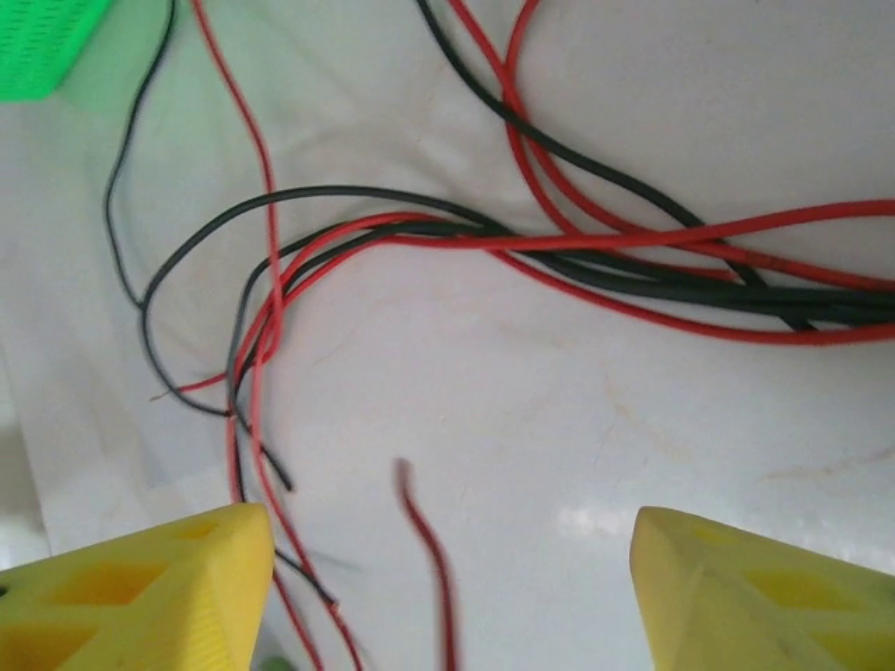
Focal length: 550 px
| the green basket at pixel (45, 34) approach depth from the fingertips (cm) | 23.5 |
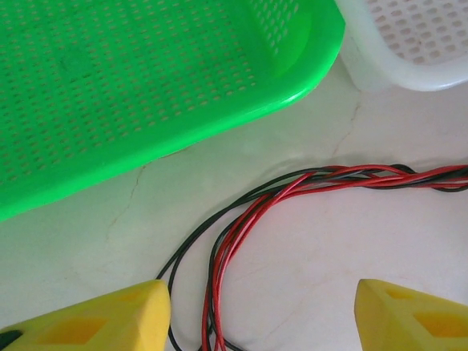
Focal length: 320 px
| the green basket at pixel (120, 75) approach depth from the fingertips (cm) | 20.8 |
